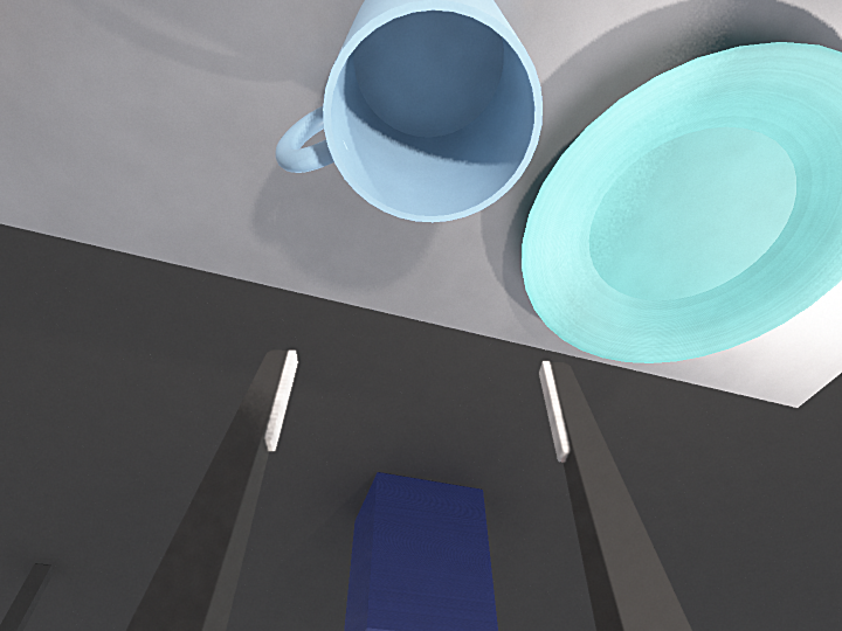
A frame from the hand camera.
Distance from the claw tips to the mug is estimated at 0.201 m.
The lateral offset of the plate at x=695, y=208 from the gripper fingertips is 0.174 m to the right.
The gap from the gripper tips to point x=546, y=292 is around 0.242 m.
From the fingertips, the distance to point x=641, y=168 comes to 0.246 m.
The off-center distance of point x=90, y=50 from the gripper centerline is 0.175 m to the left.
